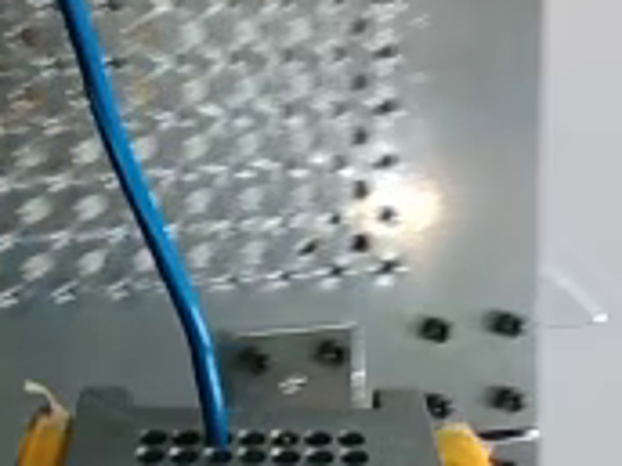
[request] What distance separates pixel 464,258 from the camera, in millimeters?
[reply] That's 421 mm.
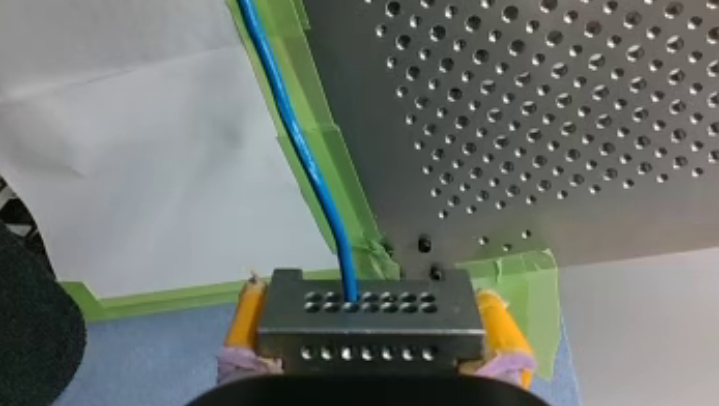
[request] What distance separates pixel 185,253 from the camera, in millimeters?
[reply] That's 510 mm.
